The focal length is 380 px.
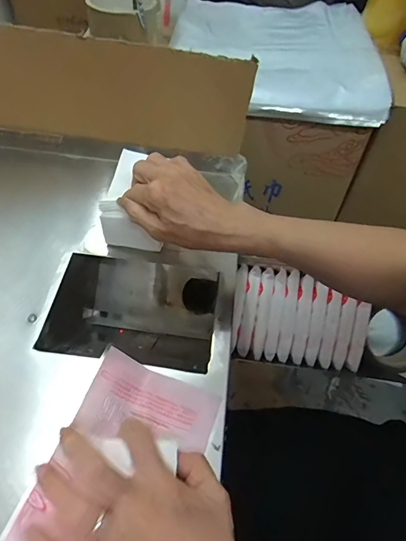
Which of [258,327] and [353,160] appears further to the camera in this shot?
[353,160]

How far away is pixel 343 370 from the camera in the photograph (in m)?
0.50

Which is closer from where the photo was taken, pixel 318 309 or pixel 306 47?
pixel 318 309

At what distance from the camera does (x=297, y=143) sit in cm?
61.8

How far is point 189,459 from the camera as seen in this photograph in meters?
0.31

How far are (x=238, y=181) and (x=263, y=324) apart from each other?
0.20 metres

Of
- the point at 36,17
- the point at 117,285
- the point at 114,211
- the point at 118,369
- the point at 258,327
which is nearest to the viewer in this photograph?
the point at 118,369

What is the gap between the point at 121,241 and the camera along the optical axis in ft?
1.46

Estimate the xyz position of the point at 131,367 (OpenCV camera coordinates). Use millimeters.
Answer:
(-67, 90, 357)

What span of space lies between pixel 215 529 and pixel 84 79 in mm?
485

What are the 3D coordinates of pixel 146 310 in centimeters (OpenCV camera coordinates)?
(-8.5, 6.0, 57.0)

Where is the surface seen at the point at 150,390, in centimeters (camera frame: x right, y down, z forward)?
(-4.9, 11.1, 35.6)

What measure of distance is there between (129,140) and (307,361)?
1.245 ft

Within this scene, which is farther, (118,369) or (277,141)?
(277,141)

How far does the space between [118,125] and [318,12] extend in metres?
0.50

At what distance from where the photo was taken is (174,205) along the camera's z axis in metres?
0.35

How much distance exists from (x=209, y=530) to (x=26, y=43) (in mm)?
522

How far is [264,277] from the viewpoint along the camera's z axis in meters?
0.50

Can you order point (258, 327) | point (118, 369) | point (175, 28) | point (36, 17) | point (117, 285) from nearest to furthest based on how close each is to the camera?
point (118, 369) → point (258, 327) → point (117, 285) → point (175, 28) → point (36, 17)

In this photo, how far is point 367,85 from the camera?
553mm

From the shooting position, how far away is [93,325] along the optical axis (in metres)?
0.57

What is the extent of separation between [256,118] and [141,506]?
52.5 cm

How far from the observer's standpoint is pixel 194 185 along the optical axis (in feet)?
1.21
